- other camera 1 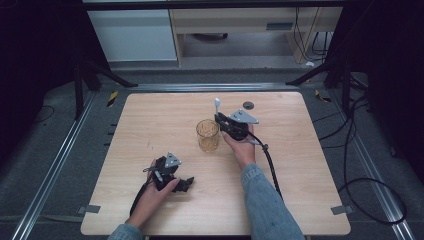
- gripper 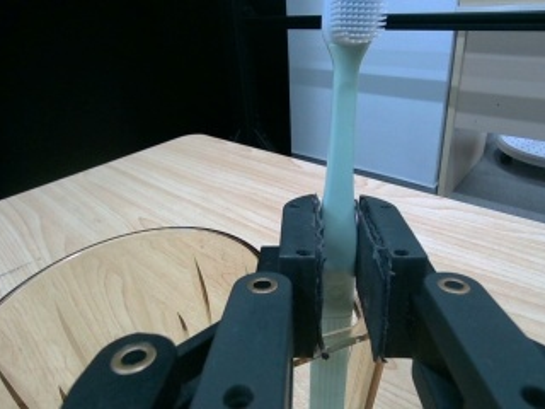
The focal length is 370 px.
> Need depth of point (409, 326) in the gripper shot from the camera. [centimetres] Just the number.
7.6
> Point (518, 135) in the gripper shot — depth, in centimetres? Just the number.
114.0
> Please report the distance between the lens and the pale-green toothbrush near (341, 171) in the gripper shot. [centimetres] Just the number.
9.9
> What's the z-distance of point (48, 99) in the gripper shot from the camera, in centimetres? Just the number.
114.8
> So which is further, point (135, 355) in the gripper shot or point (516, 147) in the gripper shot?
point (516, 147) in the gripper shot
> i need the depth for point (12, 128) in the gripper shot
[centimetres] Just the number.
110.9
